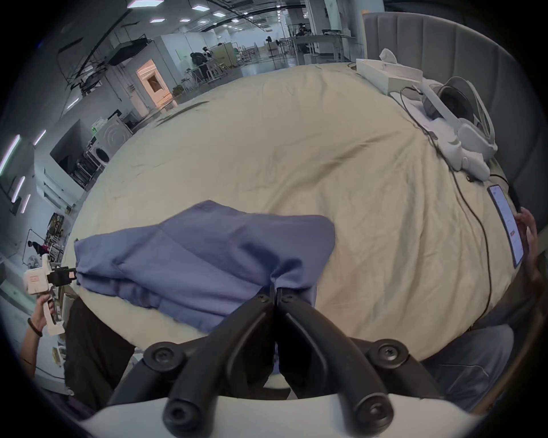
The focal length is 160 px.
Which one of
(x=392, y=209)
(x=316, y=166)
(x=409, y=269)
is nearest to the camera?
(x=409, y=269)

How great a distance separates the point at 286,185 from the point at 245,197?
5.0cm

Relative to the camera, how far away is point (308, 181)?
7.14 inches

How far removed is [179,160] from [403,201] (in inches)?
15.03

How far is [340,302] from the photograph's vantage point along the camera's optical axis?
0.386ft

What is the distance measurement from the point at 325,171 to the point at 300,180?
0.03 metres

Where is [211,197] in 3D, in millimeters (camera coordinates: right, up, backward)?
(-83, 29, -205)

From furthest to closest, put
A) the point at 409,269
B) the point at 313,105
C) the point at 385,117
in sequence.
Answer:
the point at 313,105, the point at 385,117, the point at 409,269

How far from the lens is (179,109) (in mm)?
610

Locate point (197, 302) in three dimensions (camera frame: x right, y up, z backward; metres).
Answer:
(-0.073, -0.080, -0.131)

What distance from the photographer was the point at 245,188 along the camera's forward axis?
0.649ft

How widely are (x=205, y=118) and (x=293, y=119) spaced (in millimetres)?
285

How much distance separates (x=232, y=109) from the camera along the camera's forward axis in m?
0.37

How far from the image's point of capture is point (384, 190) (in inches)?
6.00

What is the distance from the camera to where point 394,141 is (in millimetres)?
188

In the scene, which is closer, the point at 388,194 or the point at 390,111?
the point at 388,194

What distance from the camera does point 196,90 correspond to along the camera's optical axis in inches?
140.38

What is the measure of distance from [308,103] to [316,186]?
0.826 ft

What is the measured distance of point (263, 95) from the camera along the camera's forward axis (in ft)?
1.25

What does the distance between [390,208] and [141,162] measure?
60.6 cm

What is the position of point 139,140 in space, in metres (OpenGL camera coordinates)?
(-0.679, 0.400, -0.573)

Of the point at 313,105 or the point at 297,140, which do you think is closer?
the point at 297,140

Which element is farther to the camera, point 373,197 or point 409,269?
point 373,197
